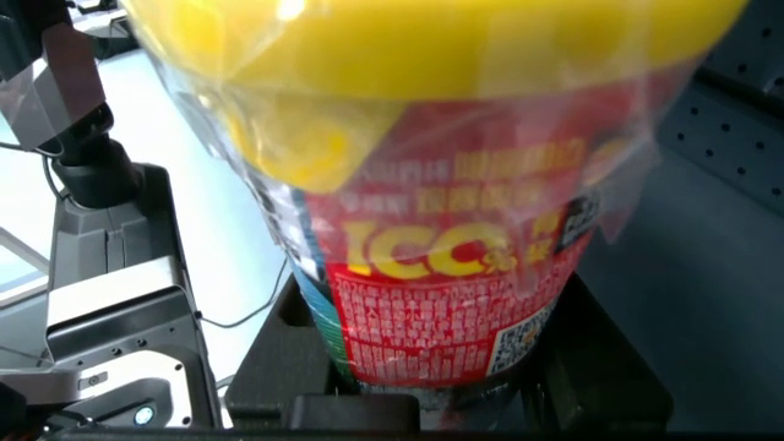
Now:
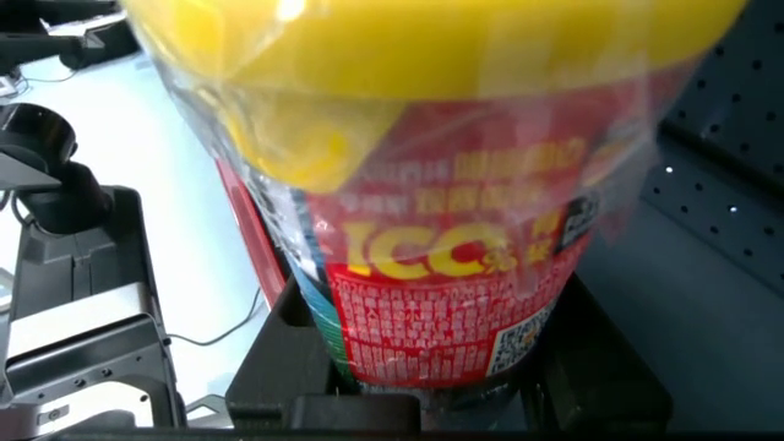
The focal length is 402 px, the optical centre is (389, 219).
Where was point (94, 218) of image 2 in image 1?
[126, 194]
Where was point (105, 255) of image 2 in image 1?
[137, 230]
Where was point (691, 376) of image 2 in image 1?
[751, 344]
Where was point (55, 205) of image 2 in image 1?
[89, 179]
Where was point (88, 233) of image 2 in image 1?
[120, 208]
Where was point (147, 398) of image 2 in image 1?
[182, 367]
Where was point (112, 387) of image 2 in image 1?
[147, 356]
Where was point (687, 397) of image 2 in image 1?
[747, 365]
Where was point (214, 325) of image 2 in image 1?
[236, 308]
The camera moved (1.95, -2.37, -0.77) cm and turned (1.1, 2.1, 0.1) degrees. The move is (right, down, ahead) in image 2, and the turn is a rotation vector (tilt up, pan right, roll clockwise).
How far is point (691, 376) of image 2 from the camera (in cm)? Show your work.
In image 1: (751, 344)
Lens distortion: small
Without the rotation = (751, 344) rotated by (-1.1, -2.1, -0.1) degrees = (727, 348)
Shift in x = 727 - 691 = 36 px
Pixels from centre = 727 - 389 = 338 px
Depth = (focal length · move right - pixels from centre · move ahead) / shift = (402 · 1.95 - 338 · (-0.77)) / 36 = (783.9 - (-260.26)) / 36 = 1044.16 / 36 = 29.0 cm
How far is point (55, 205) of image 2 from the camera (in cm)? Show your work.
In image 1: (89, 179)
Lens distortion: small
Without the rotation = (89, 179) rotated by (-1.1, -2.1, -0.1) degrees = (66, 186)
Shift in y = 186 - 205 = -19 px
Pixels from centre = 186 - 219 = -33 px
Depth = (focal length · move down - pixels from centre · move ahead) / shift = (402 · (-2.37) - (-33) · (-0.77)) / (-19) = (-952.74 - 25.41) / (-19) = -978.15 / (-19) = 51.5 cm
